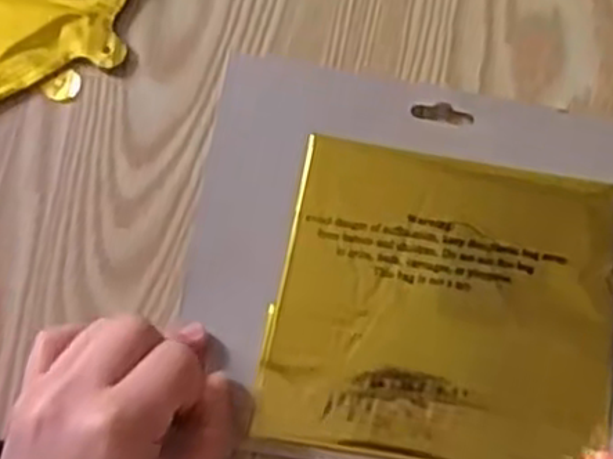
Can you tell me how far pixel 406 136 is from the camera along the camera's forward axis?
1.319 feet

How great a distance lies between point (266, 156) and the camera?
1.321ft

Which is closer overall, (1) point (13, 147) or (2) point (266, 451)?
(2) point (266, 451)

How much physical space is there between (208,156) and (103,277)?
6.8 centimetres

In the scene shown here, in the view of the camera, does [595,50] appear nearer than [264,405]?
No

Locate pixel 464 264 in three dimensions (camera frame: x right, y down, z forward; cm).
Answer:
(6.6, 1.5, 38.6)

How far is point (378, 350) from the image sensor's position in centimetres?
38.1

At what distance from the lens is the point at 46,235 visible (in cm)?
40.2

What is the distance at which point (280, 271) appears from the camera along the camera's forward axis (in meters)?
0.392

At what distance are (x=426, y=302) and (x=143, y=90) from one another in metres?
0.157

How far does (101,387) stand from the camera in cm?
32.9

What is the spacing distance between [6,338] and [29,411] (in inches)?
2.84

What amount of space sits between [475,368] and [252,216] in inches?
4.41

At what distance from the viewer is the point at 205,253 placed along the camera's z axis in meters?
0.397

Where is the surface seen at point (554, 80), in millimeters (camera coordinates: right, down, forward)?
(112, -67, 413)

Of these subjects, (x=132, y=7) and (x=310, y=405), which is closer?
(x=310, y=405)

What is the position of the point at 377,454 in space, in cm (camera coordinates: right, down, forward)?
(2.8, 8.9, 37.6)

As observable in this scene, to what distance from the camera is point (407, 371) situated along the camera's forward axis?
38.0 cm

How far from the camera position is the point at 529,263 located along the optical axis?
0.385 metres

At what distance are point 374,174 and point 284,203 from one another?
0.132 feet

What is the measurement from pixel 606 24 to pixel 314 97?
5.54 inches
